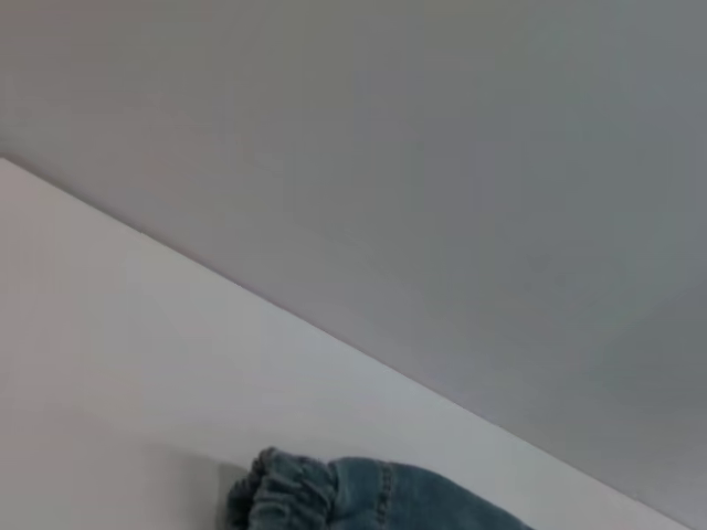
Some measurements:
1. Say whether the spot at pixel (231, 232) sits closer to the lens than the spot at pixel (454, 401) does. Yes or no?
Yes
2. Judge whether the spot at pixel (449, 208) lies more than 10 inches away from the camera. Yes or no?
Yes
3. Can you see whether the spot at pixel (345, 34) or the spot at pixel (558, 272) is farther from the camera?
The spot at pixel (558, 272)
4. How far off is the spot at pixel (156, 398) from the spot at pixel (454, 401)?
10.4 inches
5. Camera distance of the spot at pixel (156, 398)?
12.0 inches
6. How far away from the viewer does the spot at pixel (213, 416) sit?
12.6 inches
